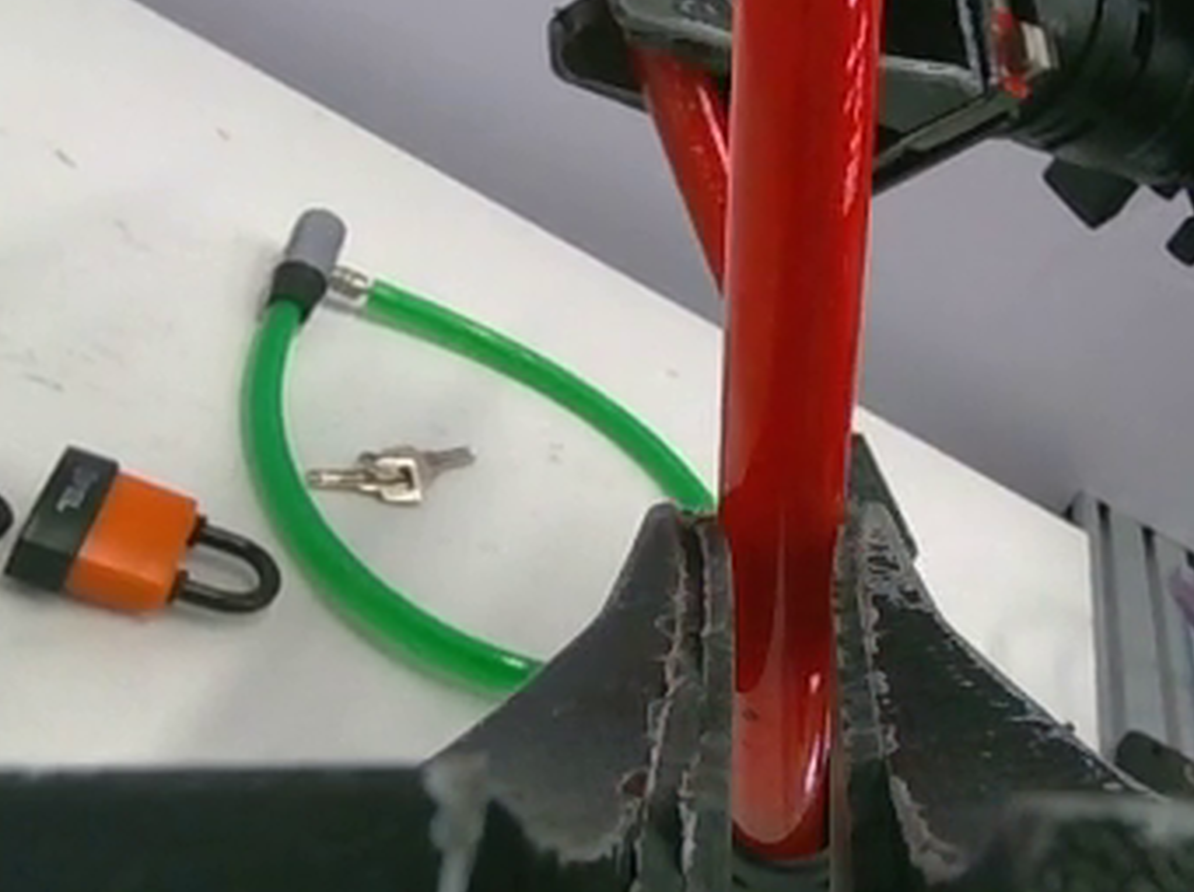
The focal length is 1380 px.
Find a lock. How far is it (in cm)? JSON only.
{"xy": [106, 540], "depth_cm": 38.6}
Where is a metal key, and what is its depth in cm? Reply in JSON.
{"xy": [393, 477], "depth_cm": 49.6}
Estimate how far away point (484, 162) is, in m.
0.76
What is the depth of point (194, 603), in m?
0.40
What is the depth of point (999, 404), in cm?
77.3
